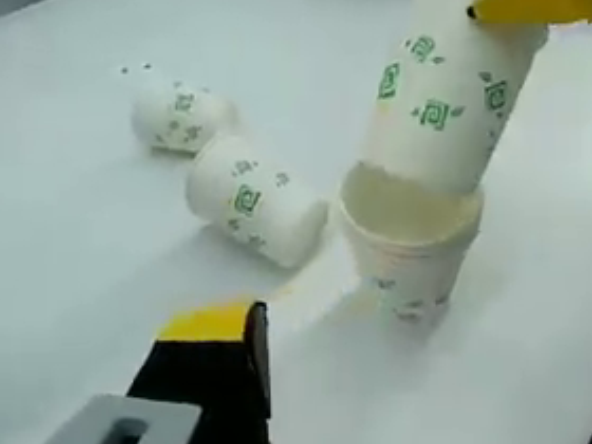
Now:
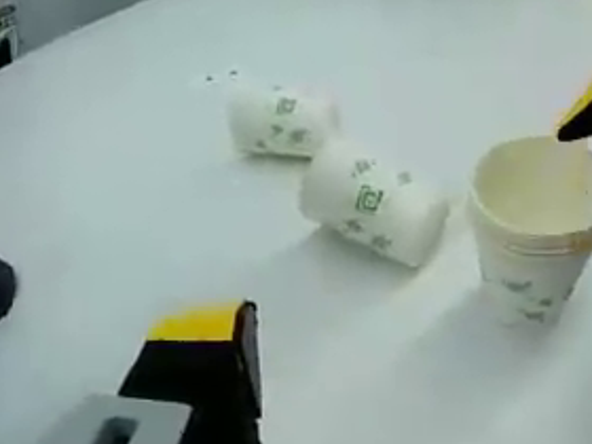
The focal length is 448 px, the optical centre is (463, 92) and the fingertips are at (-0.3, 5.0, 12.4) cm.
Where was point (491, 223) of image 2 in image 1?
[354, 227]
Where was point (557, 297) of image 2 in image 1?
[427, 300]
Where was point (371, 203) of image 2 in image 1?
[248, 203]
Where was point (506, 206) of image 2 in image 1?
[368, 211]
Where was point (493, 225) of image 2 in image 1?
[356, 229]
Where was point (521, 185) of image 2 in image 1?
[387, 191]
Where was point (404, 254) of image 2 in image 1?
[280, 254]
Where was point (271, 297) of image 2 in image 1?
[160, 290]
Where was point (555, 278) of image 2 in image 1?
[416, 282]
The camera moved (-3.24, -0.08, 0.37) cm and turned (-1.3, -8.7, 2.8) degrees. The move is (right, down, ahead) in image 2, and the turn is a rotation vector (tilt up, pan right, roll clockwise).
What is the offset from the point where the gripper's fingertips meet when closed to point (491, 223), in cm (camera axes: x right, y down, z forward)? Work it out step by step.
Same point in image 1: (354, 227)
Lens distortion: too large to triangulate
Estimated depth: about 19.4 cm
Right of the camera: about 1.3 cm
Down from the camera: about 5.8 cm
From the fingertips = (right, down, depth) - fingertips = (1.3, 5.8, 19.4) - (-0.3, 5.0, 12.4) = (1.6, 0.8, 7.0) cm
Would closing now pinch that exact spot? no
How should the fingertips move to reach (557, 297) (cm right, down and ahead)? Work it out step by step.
Same point in image 1: (427, 300)
Lens distortion: too large to triangulate
Estimated depth: about 22.3 cm
Right of the camera: about 5.1 cm
Down from the camera: about 11.2 cm
From the fingertips = (right, down, depth) - fingertips = (5.1, 11.2, 22.3) - (-0.3, 5.0, 12.4) = (5.4, 6.2, 9.9) cm
Would closing now pinch that exact spot? no
